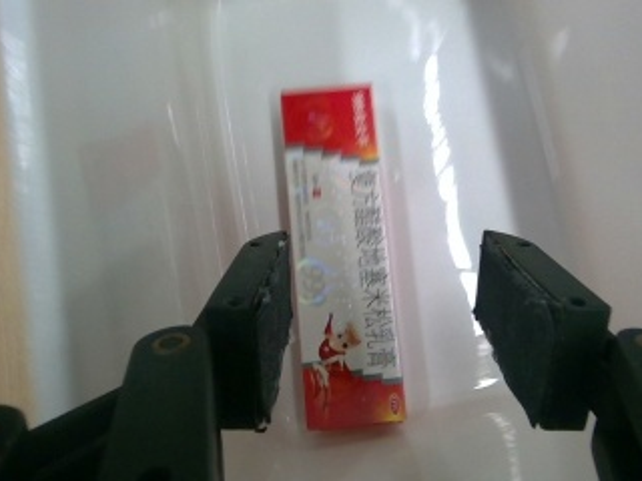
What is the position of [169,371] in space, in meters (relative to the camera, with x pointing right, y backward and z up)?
(-0.021, -0.063, -0.019)

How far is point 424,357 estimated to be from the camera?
0.202m

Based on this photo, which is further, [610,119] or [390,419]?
[610,119]

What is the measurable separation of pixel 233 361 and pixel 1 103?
231 mm

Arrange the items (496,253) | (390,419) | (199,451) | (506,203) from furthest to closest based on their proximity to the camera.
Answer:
(506,203)
(390,419)
(496,253)
(199,451)

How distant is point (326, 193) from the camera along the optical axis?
186 mm

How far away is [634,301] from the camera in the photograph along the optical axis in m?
0.198

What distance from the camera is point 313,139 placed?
0.619 ft

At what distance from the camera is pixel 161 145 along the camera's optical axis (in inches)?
8.73

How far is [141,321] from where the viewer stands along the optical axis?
0.213 meters

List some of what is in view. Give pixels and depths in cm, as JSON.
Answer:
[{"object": "little red carton", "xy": [344, 257], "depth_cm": 18.2}]

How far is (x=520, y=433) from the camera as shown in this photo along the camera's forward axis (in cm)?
19.5

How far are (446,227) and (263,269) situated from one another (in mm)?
142

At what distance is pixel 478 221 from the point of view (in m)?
0.207

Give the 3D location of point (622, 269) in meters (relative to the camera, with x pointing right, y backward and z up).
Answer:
(0.146, -0.200, -0.014)

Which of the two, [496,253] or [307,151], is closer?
[496,253]

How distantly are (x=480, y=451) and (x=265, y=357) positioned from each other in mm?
163

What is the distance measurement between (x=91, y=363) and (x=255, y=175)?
0.388ft
